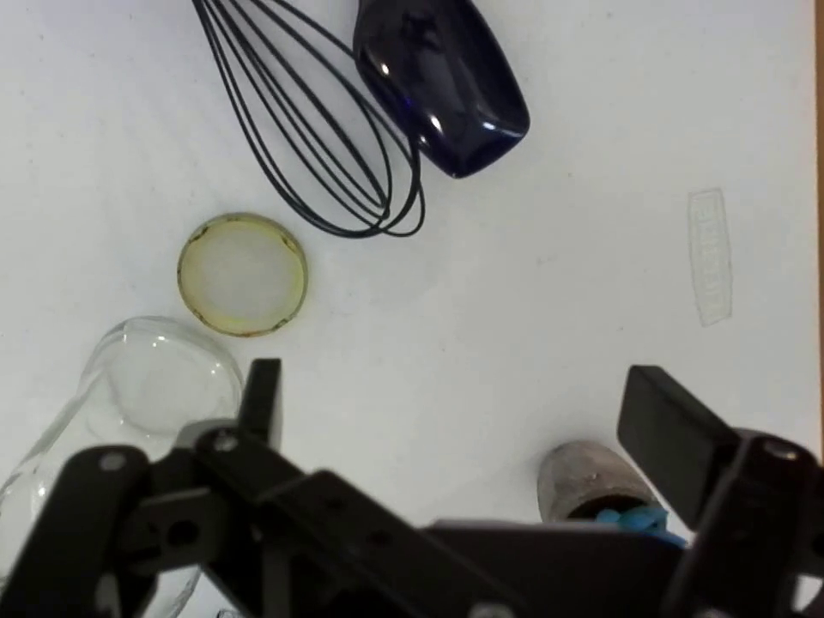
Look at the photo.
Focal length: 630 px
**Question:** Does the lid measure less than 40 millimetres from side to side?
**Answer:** No

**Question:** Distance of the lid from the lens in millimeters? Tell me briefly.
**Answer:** Relative to the camera, the lid sits at a depth of 331 millimetres.

